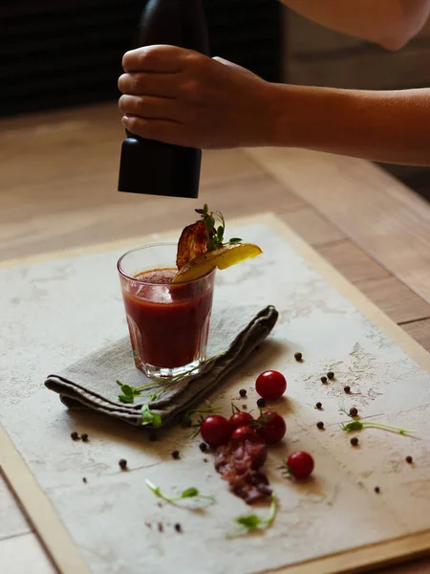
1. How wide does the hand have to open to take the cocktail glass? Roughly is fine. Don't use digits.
eight centimetres
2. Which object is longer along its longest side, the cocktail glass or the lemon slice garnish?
the cocktail glass
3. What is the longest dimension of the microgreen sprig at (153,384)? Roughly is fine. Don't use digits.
ten centimetres
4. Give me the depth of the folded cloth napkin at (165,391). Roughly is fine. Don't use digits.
one hundred twenty-two centimetres
